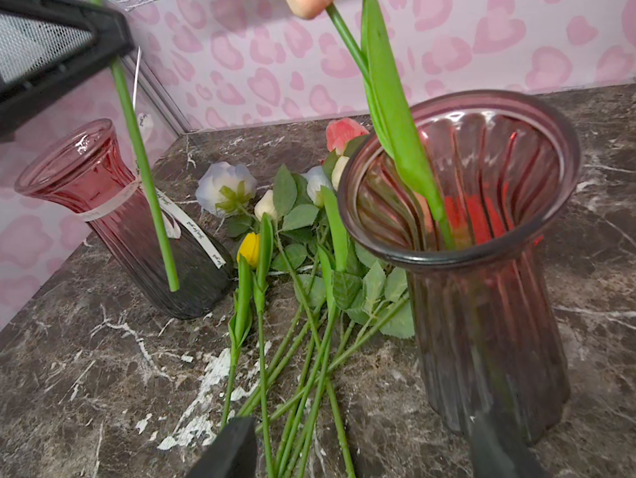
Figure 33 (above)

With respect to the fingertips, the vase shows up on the left side of the frame.
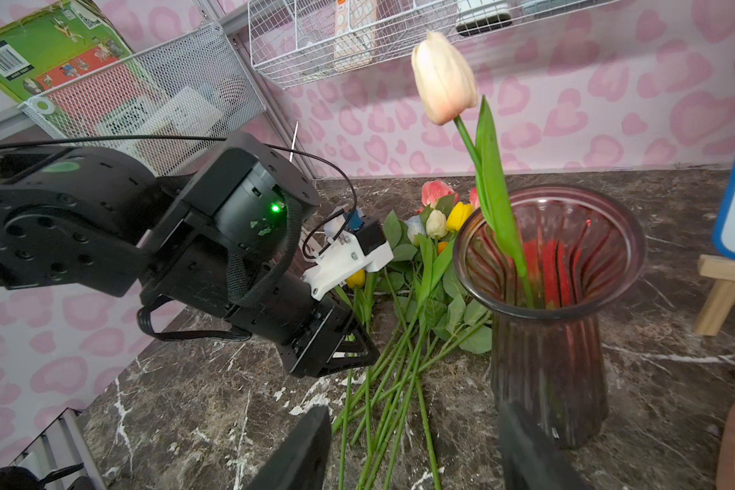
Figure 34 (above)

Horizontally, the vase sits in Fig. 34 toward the right.
